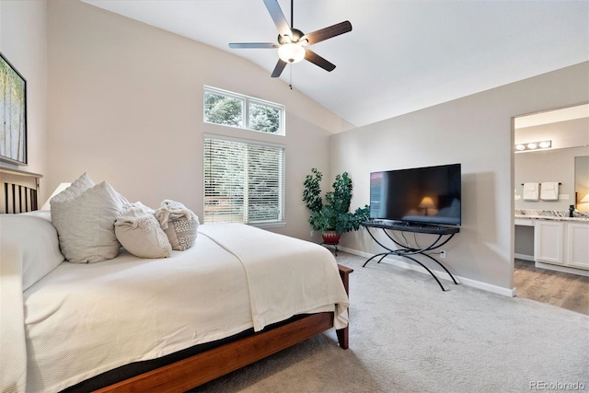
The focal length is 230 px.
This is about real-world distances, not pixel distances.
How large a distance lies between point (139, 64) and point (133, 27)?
20.2 inches

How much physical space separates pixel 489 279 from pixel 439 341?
166 centimetres

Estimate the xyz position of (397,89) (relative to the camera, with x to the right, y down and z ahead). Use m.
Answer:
(1.70, -1.77, 3.88)

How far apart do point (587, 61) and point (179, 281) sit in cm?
402

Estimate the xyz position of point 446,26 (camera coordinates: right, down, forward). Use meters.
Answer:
(1.75, -1.96, 2.69)

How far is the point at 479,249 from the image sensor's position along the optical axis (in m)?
3.01

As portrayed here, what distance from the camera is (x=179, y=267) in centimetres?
133

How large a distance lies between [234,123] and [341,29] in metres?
2.53

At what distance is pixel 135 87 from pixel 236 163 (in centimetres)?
175

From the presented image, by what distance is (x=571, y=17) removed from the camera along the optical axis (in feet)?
7.44

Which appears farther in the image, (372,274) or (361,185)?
(361,185)

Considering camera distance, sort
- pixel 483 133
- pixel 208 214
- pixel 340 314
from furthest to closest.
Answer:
pixel 208 214
pixel 483 133
pixel 340 314

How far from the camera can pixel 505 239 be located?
2.80 meters

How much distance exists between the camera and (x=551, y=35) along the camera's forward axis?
2.44 m

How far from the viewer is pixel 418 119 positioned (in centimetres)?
365

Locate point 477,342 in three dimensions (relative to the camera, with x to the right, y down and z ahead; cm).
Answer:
(146, 117, 187)

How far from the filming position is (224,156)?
403 centimetres

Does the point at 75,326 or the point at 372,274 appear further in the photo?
the point at 372,274

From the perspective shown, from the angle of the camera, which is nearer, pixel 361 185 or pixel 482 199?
pixel 482 199

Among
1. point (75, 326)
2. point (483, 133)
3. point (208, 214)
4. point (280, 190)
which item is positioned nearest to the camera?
point (75, 326)

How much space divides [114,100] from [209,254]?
2.92m

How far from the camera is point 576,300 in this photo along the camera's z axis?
8.54 feet

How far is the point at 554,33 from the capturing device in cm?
243
